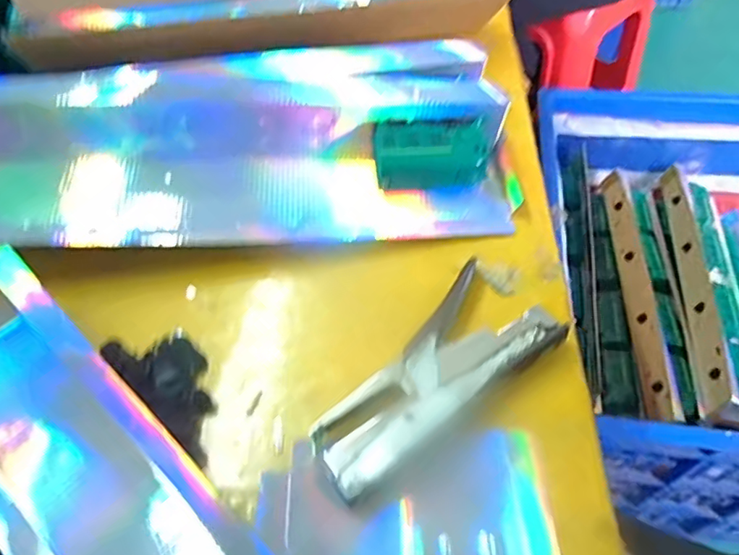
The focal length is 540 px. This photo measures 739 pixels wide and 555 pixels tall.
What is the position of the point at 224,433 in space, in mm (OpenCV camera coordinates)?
(-97, 104, 362)

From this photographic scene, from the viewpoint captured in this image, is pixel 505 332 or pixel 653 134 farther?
pixel 653 134

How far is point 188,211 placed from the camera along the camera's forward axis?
0.456m

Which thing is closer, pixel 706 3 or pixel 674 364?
pixel 674 364

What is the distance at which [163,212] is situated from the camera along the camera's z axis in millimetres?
450

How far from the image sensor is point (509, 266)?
0.430 meters

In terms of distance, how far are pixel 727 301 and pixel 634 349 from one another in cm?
15.4

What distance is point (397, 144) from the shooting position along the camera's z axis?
1.424 feet

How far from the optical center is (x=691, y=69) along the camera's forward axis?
2.070 metres

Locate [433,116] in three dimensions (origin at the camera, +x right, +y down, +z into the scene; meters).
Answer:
(0.053, -0.135, 0.455)

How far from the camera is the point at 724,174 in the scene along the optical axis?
3.424 feet

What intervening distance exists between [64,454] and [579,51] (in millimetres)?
1182

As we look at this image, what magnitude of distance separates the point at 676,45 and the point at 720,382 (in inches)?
67.56

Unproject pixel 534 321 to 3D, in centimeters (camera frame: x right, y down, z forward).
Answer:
(11.2, 3.0, 37.6)

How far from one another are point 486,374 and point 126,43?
0.400 meters

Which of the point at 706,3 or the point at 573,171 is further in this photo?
the point at 706,3

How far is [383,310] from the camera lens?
1.398 ft

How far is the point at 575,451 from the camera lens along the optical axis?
0.339 m

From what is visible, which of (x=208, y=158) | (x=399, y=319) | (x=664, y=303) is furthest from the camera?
(x=664, y=303)

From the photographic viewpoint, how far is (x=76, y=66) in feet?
1.473

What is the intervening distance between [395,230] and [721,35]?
2.106m

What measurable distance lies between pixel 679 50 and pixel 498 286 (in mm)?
2111

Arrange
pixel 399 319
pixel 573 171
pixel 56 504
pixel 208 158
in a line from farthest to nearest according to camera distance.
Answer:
pixel 573 171
pixel 208 158
pixel 399 319
pixel 56 504
